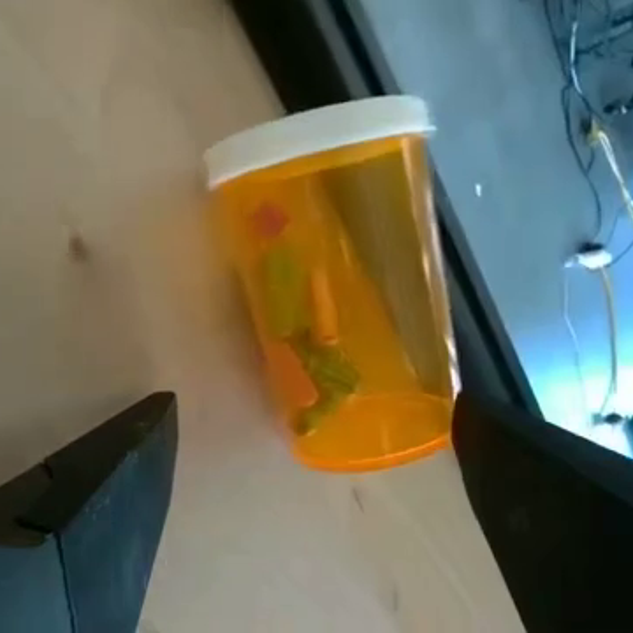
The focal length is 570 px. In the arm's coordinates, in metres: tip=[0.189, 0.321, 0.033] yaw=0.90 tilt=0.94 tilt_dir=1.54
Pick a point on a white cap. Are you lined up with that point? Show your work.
White cap: pixel (334, 125)
Going straight down, the gripper lands at: (211, 419)
Gap right in the image ≈ -0.008 m, ignoring height (the point only appears right of the landing spot because of the viewpoint)
Gap up in the image ≈ 0.052 m
Image right, in the arm's axes = (cos(yaw), sin(yaw)) = (cos(0.90), sin(0.90)) = (0.622, 0.783)
Image up, in the arm's axes = (-sin(yaw), cos(yaw)) = (-0.783, 0.622)
Move = gap right × image right + gap up × image up = -0.008 × (0.622, 0.783) + 0.052 × (-0.783, 0.622) = (-0.046, 0.026) m
New position = tip + move = (0.189, 0.321) + (-0.046, 0.026) = (0.143, 0.347) m
Distance to move = √((-0.046)² + 0.026²) = 0.053 m
Lined up (within 0.02 m)? 0.053 ≥ 0.02, so no
